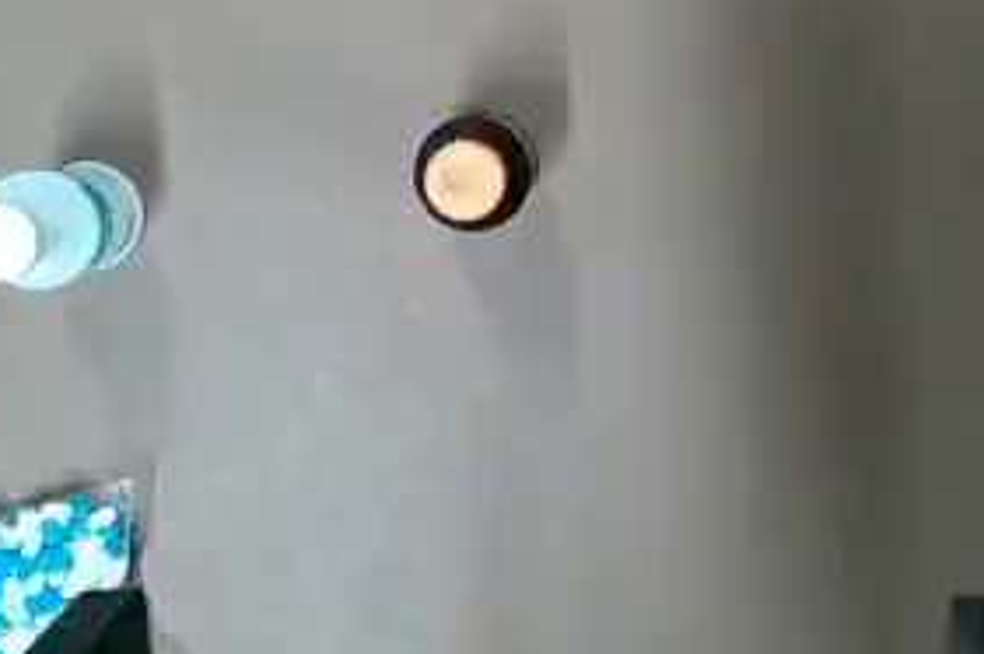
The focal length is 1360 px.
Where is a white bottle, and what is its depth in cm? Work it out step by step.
Pixel: (68, 225)
Endpoints: (39, 172), (60, 286)
Apparent span = √((60 - 39)² + (286 - 172)²) = 116 px
Physical span ≈ 4.4 cm
Distance = focal length · physical span / apparent span = 1360 · 4.4 / 116 = 51.6 cm
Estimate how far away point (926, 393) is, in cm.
60.2
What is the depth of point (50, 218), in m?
0.503
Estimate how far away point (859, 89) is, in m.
0.593
